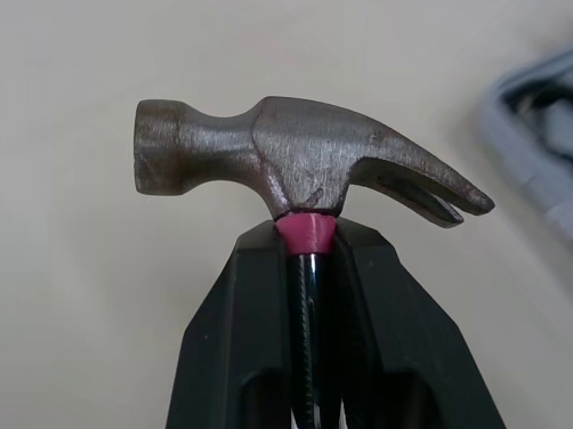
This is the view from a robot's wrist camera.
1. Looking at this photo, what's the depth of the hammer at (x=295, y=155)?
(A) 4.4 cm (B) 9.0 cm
(B) 9.0 cm
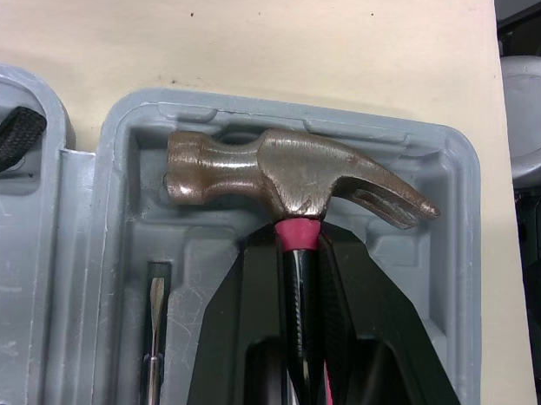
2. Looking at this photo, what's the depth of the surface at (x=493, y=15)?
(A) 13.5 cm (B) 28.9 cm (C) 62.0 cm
(A) 13.5 cm
